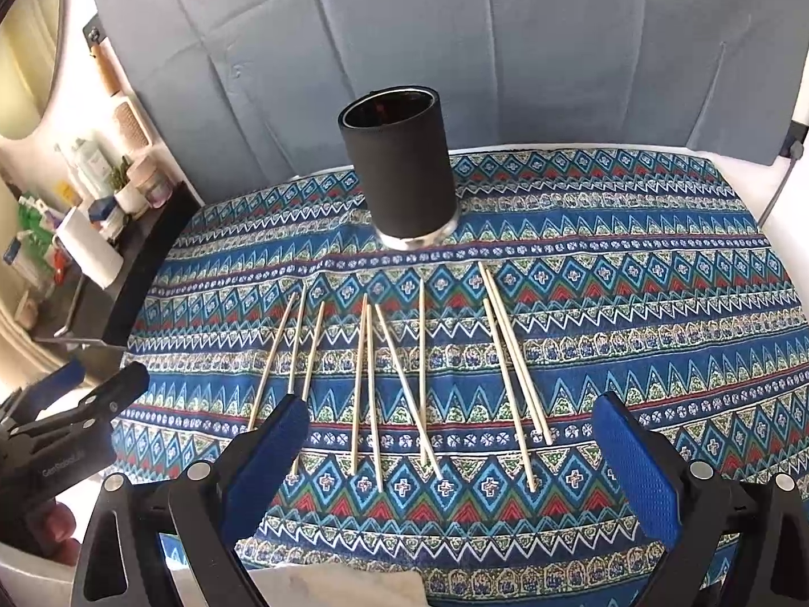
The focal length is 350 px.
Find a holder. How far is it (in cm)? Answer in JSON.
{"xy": [403, 169], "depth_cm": 33.7}
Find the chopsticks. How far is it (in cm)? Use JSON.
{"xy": [422, 375], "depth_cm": 32.4}
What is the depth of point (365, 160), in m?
0.329
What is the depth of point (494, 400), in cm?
30.6
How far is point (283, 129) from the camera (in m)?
0.466
